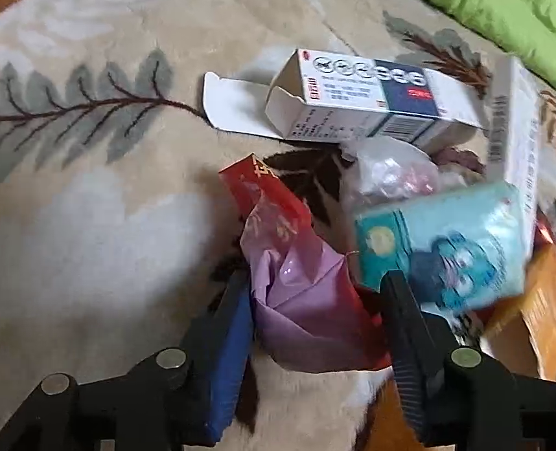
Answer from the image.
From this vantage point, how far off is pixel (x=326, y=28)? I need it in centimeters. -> 24.7
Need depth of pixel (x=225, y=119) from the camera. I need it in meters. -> 0.176
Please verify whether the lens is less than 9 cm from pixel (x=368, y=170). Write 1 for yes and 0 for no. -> 0
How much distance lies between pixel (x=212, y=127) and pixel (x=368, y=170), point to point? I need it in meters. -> 0.072
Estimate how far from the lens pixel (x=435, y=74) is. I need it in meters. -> 0.184
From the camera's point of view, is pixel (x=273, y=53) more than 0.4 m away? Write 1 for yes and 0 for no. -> 0
